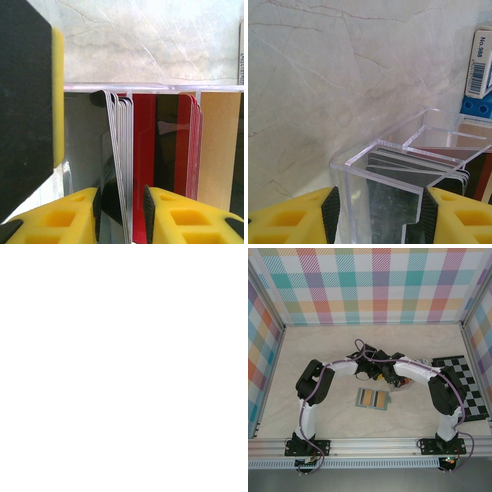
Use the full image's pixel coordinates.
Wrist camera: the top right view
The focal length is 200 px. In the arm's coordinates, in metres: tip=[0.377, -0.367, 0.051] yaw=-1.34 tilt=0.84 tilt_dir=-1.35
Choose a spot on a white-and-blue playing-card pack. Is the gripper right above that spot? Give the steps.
White-and-blue playing-card pack: pixel (490, 58)
Going straight down, the gripper lands at: (364, 188)
Gap right in the image ≈ 0.166 m
Gap up in the image ≈ 0.042 m
Image right, in the arm's axes = (cos(yaw), sin(yaw)) = (cos(-1.34), sin(-1.34)) = (0.229, -0.973)
Image up, in the arm's axes = (-sin(yaw), cos(yaw)) = (0.973, 0.229)
Move = gap right × image right + gap up × image up = 0.166 × (0.229, -0.973) + 0.042 × (0.973, 0.229) = (0.079, -0.152) m
Target = tip + move = (0.377, -0.367) + (0.079, -0.152) = (0.456, -0.519) m
Distance to move = √(0.079² + (-0.152)²) = 0.171 m
Lined up (within 0.02 m)? 0.171 ≥ 0.02, so no
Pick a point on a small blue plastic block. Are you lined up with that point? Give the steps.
Small blue plastic block: pixel (481, 107)
Going straight down, the gripper lands at: (364, 188)
Gap right in the image ≈ 0.169 m
Gap up in the image ≈ -0.009 m, after correcting for the viewing angle (in raw pixels, the point is above the landing spot)
Image right, in the arm's axes = (cos(yaw), sin(yaw)) = (cos(-1.34), sin(-1.34)) = (0.229, -0.973)
Image up, in the arm's axes = (-sin(yaw), cos(yaw)) = (0.973, 0.229)
Move = gap right × image right + gap up × image up = 0.169 × (0.229, -0.973) + (-0.009) × (0.973, 0.229) = (0.030, -0.166) m
Target = tip + move = (0.377, -0.367) + (0.030, -0.166) = (0.407, -0.533) m
Distance to move = √(0.030² + (-0.166)²) = 0.169 m
Lined up (within 0.02 m)? 0.169 ≥ 0.02, so no
